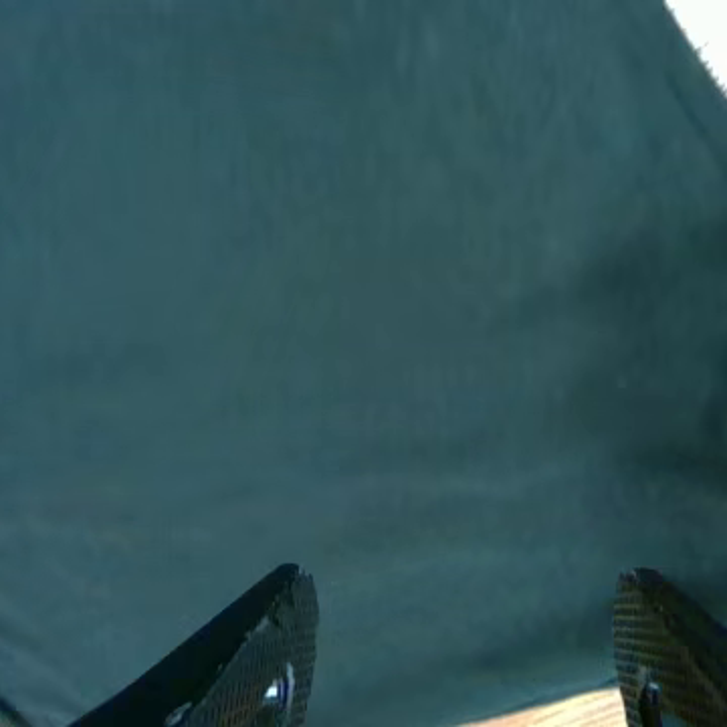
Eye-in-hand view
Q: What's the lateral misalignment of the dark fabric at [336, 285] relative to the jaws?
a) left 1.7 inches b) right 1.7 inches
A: a) left 1.7 inches
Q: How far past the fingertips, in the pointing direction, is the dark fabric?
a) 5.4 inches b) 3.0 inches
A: a) 5.4 inches
